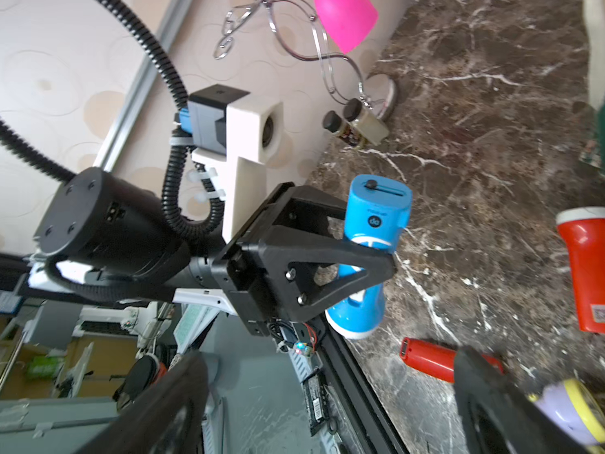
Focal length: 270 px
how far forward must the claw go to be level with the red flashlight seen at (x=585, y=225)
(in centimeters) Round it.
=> roughly 19 cm
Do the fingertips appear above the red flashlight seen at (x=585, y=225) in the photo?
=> no
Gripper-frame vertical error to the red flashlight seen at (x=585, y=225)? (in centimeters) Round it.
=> 6 cm down
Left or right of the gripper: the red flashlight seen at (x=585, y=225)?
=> right
